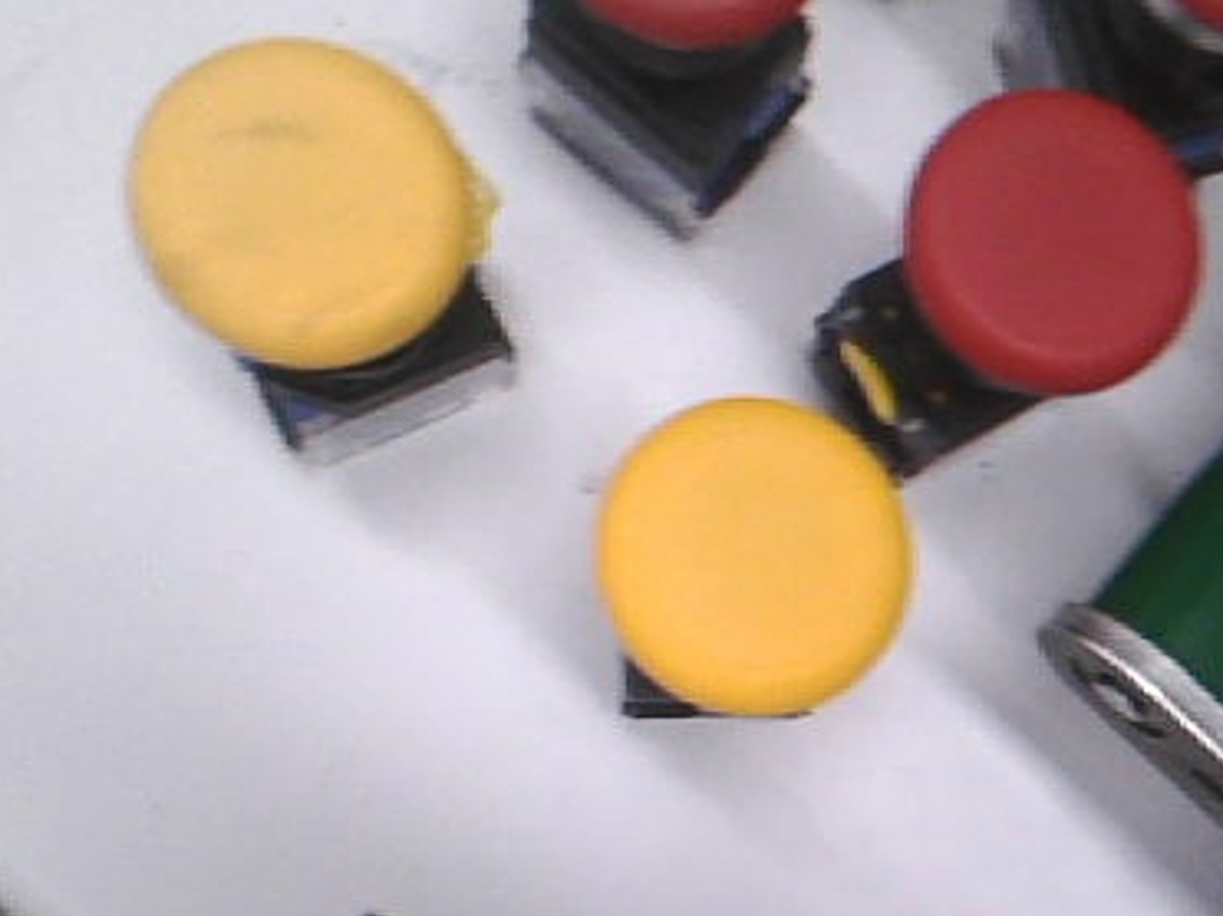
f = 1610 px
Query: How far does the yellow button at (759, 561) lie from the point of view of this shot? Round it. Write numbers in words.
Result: Nineteen centimetres
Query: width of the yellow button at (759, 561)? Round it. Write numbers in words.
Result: Four centimetres
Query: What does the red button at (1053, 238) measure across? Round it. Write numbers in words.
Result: Four centimetres
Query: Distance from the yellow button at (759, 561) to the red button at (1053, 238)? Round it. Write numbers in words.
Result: Five centimetres
